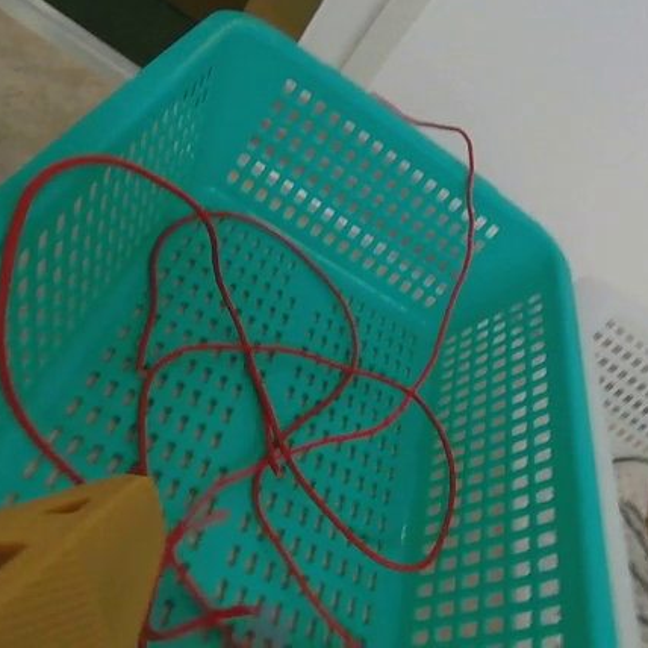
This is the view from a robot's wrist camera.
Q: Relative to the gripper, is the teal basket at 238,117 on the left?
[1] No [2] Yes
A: 2
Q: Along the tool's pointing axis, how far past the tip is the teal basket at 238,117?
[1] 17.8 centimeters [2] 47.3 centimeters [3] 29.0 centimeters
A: 3
